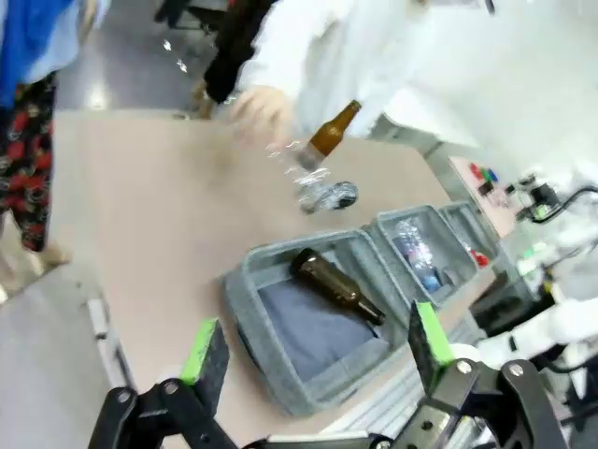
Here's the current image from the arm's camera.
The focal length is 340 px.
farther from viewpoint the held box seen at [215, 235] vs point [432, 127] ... Held box not visible.
